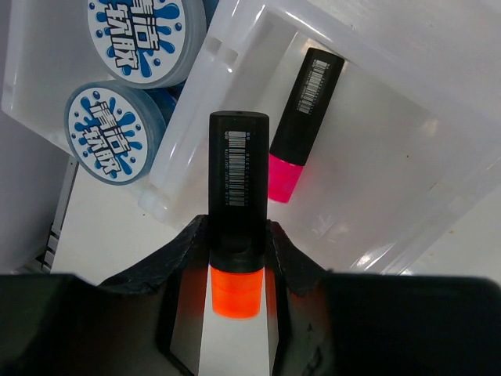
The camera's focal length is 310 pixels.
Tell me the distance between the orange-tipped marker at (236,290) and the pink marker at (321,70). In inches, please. 5.5 inches
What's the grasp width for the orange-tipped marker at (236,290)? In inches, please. 0.9 inches
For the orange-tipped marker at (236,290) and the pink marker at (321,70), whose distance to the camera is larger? the pink marker
